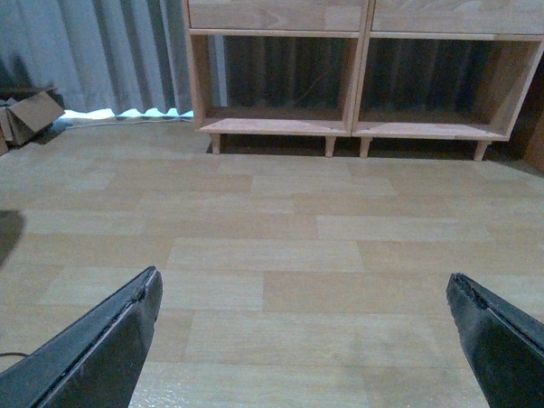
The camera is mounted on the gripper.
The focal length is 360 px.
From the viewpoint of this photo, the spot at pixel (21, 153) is 142 centimeters away.
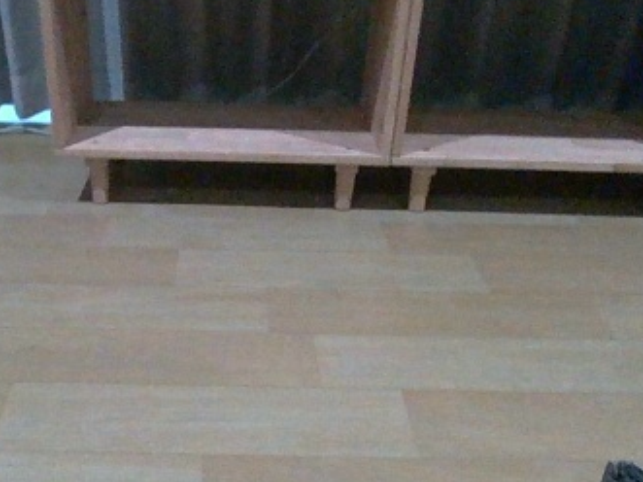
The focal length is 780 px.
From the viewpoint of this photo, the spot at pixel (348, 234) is 137 centimeters away.
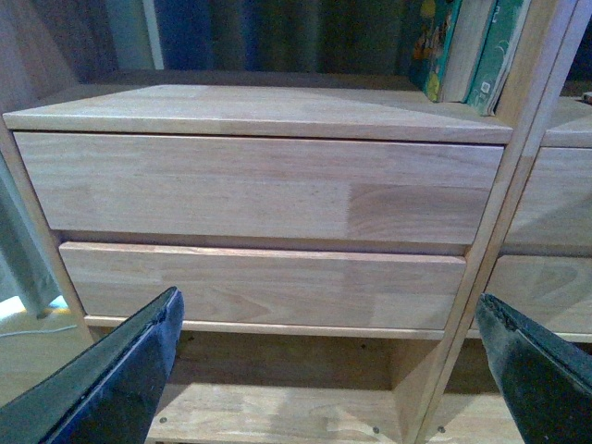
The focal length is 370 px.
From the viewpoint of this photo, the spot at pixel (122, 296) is 54 centimeters away.
